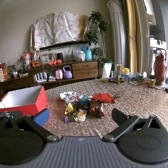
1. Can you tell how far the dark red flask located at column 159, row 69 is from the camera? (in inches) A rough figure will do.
22 in
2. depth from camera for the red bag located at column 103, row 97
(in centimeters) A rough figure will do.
45 cm
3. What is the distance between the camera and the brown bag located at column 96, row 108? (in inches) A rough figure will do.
16 in
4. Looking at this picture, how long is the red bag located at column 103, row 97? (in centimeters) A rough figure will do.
10 cm
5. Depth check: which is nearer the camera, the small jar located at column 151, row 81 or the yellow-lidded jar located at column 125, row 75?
the small jar
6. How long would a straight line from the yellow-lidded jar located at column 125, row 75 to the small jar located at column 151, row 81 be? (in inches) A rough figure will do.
9 in
